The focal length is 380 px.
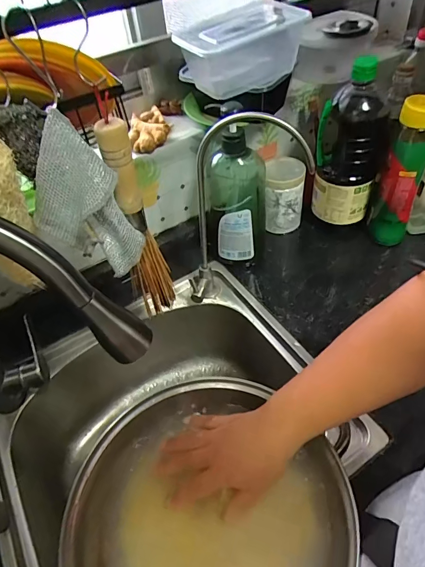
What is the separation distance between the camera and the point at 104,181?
1.143 ft

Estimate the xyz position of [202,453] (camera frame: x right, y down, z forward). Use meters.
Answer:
(-0.011, 0.189, 0.426)

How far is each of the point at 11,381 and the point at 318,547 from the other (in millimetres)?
432

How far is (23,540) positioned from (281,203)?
2.055ft

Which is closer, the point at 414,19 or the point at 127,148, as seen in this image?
the point at 127,148

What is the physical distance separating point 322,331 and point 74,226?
1.327 ft

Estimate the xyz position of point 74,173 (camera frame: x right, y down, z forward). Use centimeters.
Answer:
(-12.3, -9.8, 34.1)

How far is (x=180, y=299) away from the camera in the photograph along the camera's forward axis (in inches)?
27.91

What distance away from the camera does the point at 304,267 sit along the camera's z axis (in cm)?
69.6

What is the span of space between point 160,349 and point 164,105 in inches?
17.77

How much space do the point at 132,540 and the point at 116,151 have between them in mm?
393

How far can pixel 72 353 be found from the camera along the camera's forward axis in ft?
2.050

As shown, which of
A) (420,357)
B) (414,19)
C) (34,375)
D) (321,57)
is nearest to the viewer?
(420,357)

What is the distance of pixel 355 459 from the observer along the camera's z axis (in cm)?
48.3

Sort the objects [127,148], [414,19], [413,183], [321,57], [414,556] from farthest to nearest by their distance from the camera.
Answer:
[414,19], [321,57], [413,183], [127,148], [414,556]

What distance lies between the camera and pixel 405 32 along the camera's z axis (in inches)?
30.84

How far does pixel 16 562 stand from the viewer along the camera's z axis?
0.434 m

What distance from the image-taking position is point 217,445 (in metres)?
0.421

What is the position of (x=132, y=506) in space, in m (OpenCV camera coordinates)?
(-0.088, 0.246, 0.424)

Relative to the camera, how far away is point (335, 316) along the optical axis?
61.5cm

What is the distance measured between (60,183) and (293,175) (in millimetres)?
474

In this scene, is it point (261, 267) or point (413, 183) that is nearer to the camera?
point (413, 183)

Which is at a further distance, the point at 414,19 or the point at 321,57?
the point at 414,19
